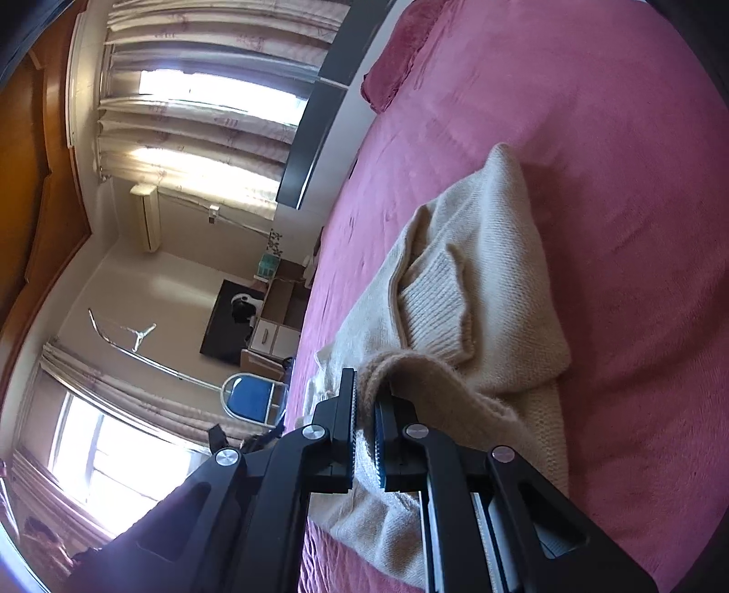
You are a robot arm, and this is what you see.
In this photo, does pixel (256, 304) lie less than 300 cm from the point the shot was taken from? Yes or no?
Yes.
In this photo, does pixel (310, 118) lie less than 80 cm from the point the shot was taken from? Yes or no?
No.
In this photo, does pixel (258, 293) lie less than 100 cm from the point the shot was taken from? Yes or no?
No.
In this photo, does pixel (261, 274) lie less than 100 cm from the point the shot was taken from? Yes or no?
No.
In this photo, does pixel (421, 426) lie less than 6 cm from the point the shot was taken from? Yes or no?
No.
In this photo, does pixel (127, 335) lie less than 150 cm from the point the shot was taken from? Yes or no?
No.
